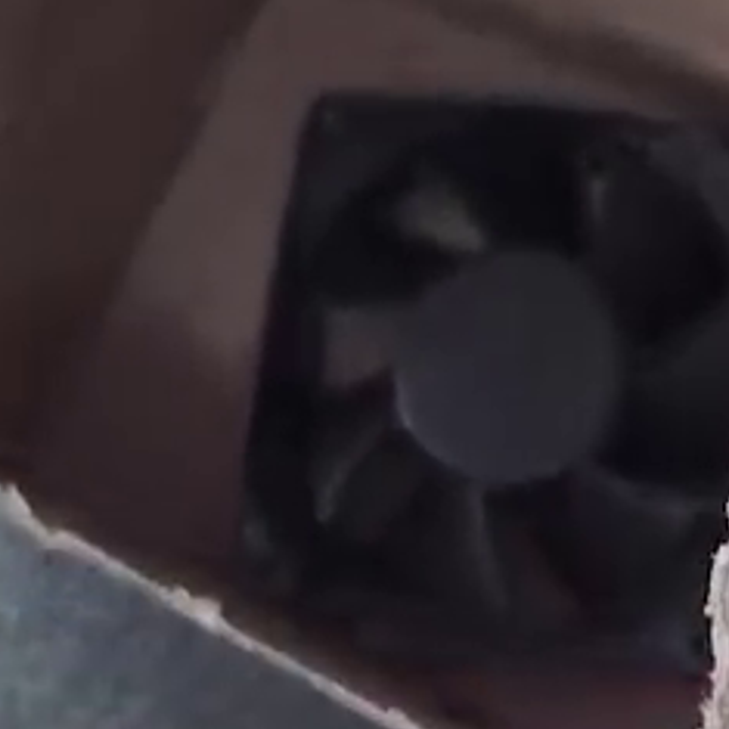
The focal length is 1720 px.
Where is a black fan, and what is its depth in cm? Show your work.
Location: (525, 317)
Edge pixels: (457, 653), (565, 109)
Size in pixels = √((565 - 457)² + (653 - 109)²) = 555 px
Physical size ≈ 9.6 cm
Distance from the camera = focal length × physical size / size in pixels = 1720 × 9.6 / 555 = 29.8 cm
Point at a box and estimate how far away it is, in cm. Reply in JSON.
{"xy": [13, 13], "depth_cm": 27.0}
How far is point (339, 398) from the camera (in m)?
0.30
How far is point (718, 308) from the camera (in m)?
0.28
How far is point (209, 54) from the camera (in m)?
0.34
